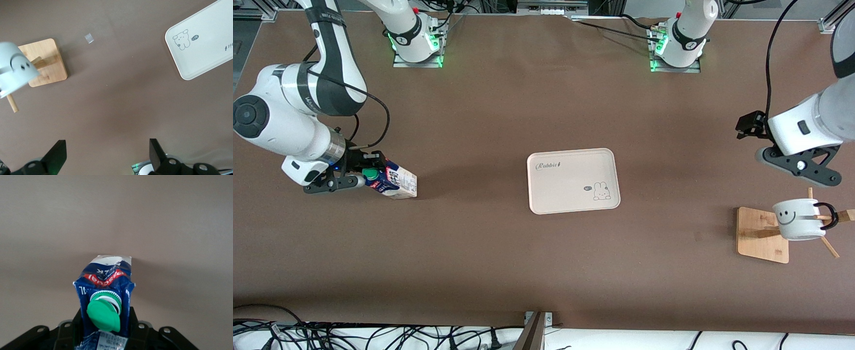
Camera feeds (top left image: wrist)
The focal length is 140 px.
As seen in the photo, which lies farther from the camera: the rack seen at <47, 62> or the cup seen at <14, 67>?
The rack is further away.

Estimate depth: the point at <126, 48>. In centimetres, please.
53.2 cm or so.

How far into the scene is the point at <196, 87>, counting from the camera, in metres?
Somewhere near 0.584 m.

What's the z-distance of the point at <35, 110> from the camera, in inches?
It's 24.2 in away.

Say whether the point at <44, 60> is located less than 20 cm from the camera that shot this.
no

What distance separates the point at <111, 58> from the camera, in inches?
I'd estimate 21.4 in.

